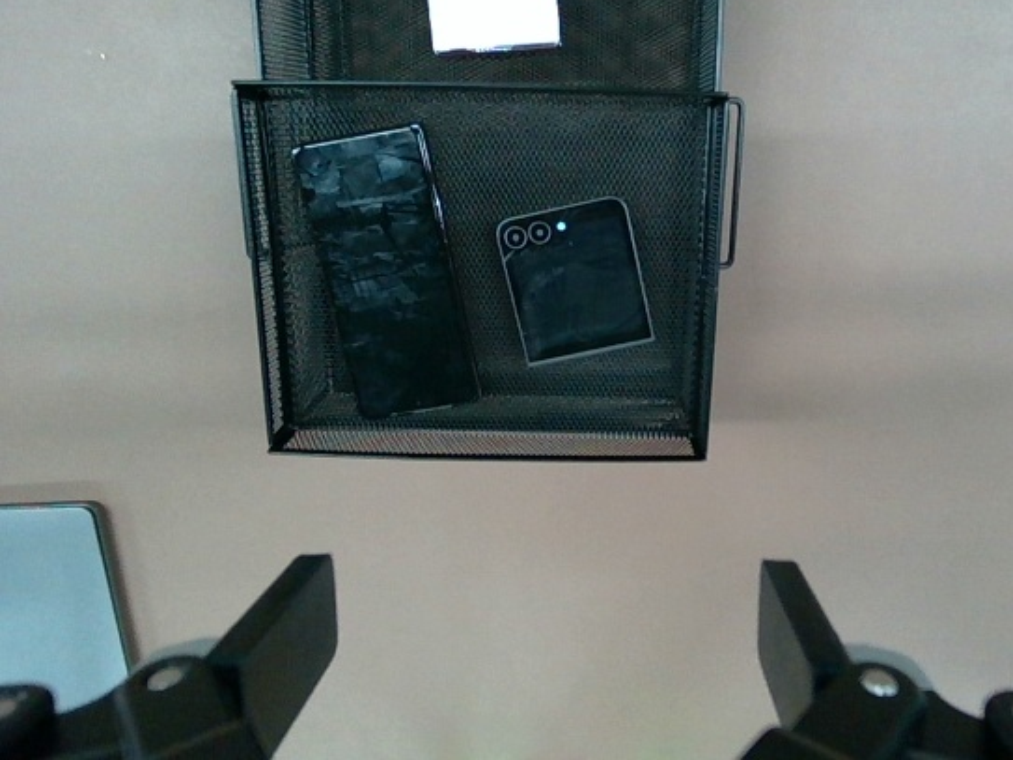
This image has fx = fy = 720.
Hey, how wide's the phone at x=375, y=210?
6.8 cm
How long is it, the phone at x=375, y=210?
15.4 cm
